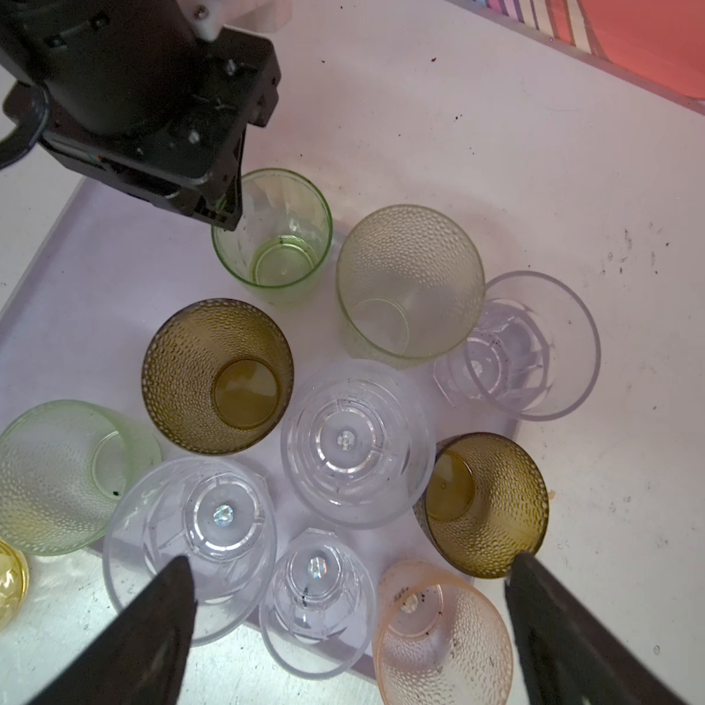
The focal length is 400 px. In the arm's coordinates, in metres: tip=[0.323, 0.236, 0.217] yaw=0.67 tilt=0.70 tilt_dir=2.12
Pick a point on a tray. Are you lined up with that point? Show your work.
Tray: at (123, 265)
Where the gripper would land if lowered vertically: (323, 492)
Offset right in the image ~ -0.159 m
Offset up in the image ~ 0.159 m
Image right, in the arm's axes = (cos(yaw), sin(yaw)) = (cos(0.67), sin(0.67)) = (0.784, 0.621)
Image up, in the arm's axes = (-sin(yaw), cos(yaw)) = (-0.621, 0.784)
Move = offset right * image right + offset up * image up = -0.159 * (0.784, 0.621) + 0.159 * (-0.621, 0.784) = (-0.223, 0.026) m
Goal = tip + move = (0.323, 0.236) + (-0.223, 0.026) = (0.100, 0.262) m
Distance to move = sqrt((-0.223)**2 + 0.026**2) = 0.225 m
Lined up (within 0.02 m)? 0.225 >= 0.02, so no
